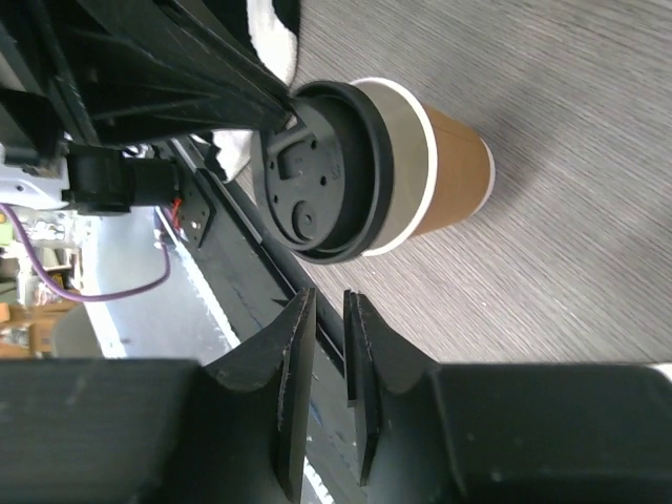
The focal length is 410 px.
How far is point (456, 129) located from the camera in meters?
0.210

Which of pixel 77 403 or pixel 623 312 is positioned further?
pixel 623 312

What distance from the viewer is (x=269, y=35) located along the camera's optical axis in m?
0.357

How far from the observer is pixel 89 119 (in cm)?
14.5

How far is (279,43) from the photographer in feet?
1.182

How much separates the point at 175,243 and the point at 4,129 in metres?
0.468

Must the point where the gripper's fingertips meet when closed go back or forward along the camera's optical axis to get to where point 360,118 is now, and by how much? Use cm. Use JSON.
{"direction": "forward", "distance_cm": 2.8}

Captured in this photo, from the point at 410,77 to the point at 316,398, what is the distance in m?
0.294

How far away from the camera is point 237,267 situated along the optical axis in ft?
1.539

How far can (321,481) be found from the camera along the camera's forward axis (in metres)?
0.399

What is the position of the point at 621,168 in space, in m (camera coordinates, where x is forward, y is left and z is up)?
(0.207, -0.144, 0.042)

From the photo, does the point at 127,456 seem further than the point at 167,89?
No

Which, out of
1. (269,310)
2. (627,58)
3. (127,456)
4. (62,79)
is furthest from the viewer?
(269,310)

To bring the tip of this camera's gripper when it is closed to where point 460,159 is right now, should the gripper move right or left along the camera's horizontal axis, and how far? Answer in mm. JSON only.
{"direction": "right", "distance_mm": 64}

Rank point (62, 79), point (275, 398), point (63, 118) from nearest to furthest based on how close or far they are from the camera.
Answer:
point (275, 398) → point (62, 79) → point (63, 118)

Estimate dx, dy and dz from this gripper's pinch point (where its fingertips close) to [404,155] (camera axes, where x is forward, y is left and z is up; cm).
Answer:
(2.8, -3.2, 5.9)

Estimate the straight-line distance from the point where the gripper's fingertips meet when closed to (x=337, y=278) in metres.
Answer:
0.211

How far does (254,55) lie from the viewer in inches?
14.32

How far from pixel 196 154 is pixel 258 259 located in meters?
0.176

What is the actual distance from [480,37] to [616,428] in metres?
0.272

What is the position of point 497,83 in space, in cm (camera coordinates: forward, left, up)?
(24.6, -9.6, 10.1)

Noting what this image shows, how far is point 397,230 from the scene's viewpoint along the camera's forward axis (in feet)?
0.624

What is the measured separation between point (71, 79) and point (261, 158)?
3.78 inches

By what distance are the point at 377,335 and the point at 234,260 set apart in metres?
0.395

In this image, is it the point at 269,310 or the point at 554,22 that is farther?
the point at 269,310

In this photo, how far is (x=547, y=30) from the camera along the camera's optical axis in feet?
0.736

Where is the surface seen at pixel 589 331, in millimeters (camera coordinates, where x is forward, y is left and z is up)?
(225, -139, -44)
